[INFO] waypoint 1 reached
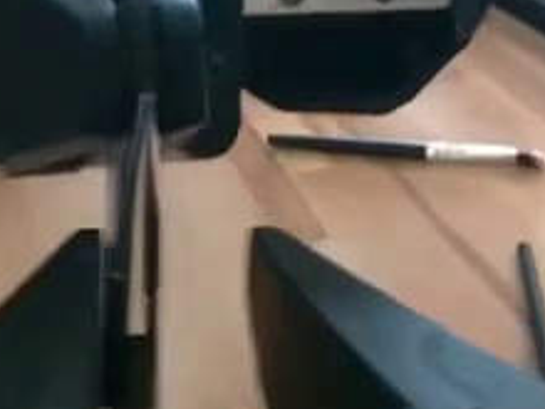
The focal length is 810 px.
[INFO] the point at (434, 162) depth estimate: 41.9 cm
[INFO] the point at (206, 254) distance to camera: 38.1 cm
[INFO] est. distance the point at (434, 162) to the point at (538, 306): 10.5 cm
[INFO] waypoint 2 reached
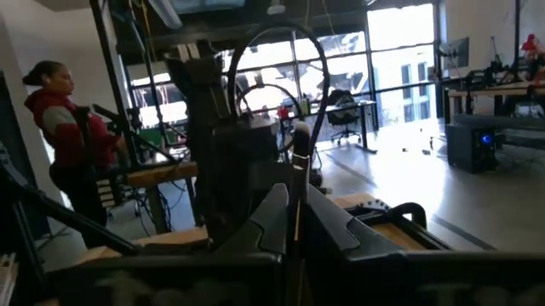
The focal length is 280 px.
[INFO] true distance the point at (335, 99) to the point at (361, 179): 169.9 cm
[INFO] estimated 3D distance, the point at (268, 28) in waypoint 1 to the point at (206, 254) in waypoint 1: 22.2 cm
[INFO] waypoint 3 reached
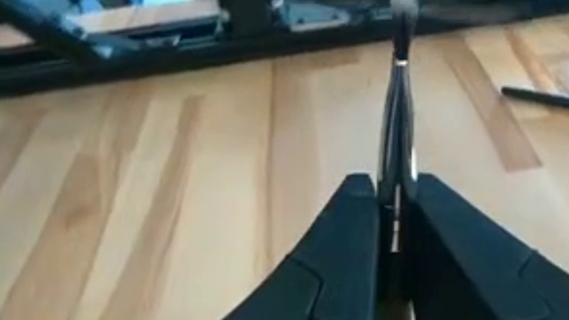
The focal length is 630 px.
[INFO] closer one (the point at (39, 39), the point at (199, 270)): the point at (199, 270)
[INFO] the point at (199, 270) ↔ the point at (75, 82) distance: 28.4 cm
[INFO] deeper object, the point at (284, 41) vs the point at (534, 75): the point at (284, 41)
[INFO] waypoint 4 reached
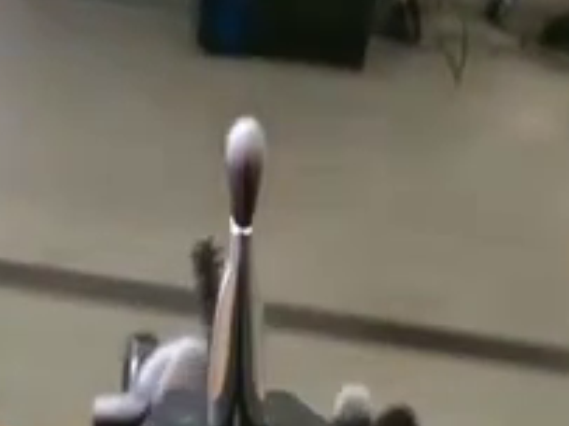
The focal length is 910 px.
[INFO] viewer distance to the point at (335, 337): 167.1 cm
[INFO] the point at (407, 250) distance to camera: 192.3 cm
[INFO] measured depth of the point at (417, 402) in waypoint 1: 6.8 cm
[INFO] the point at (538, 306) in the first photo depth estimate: 33.5 cm
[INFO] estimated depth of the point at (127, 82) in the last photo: 236.0 cm
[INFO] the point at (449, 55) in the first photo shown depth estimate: 18.1 cm
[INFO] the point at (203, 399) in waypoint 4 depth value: 10.1 cm
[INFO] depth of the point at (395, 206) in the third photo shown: 9.9 cm
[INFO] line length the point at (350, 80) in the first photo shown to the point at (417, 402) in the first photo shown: 12.0 cm
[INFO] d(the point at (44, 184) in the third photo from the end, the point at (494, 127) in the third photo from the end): 474.8 cm
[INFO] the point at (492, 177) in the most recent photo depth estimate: 219.8 cm
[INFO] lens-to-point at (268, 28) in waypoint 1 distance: 17.0 cm
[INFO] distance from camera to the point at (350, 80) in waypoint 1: 18.0 cm
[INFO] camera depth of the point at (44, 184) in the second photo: 295.8 cm
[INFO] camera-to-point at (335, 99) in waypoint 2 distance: 440.7 cm
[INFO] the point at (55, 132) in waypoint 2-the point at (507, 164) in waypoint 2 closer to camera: the point at (55, 132) in waypoint 2
